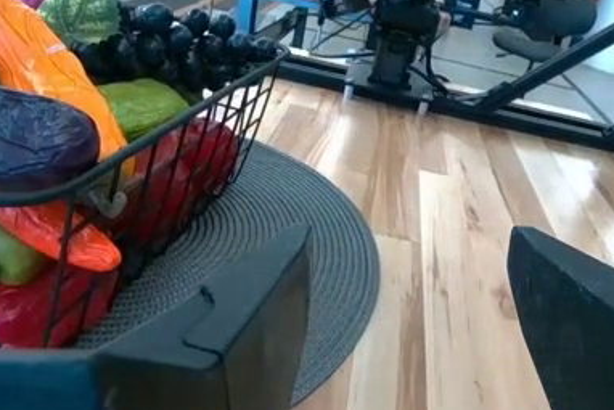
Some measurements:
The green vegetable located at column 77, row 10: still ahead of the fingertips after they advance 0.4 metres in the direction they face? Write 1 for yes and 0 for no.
0
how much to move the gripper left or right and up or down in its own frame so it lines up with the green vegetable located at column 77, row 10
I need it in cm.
Left: 17.2 centimetres, up: 3.6 centimetres
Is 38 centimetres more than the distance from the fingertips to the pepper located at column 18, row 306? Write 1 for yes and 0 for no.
1
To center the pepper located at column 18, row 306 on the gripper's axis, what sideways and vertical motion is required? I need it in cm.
Left: 16.8 centimetres, down: 8.3 centimetres
